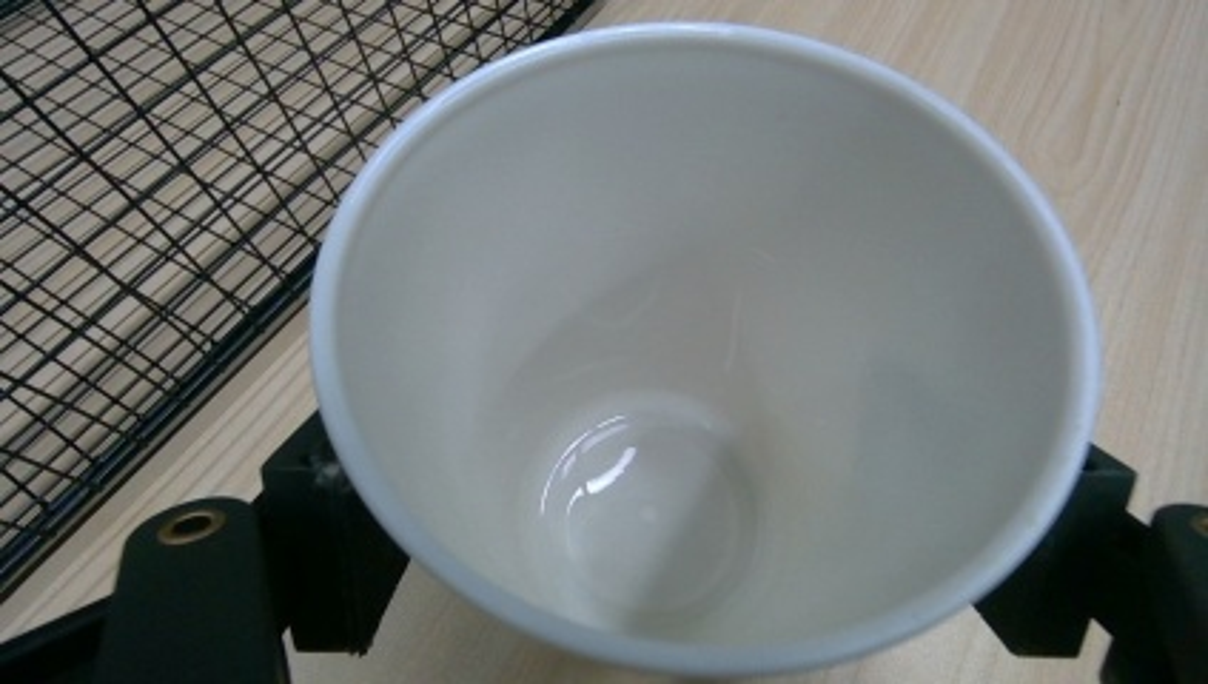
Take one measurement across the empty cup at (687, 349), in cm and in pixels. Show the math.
Physical span ≈ 6.3 cm
Opposite edges: (314, 349), (1098, 349)
Apparent span = 1098 - 314 = 784 px
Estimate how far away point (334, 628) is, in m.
0.069
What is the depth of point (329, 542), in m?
0.067
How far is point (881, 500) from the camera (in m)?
0.071
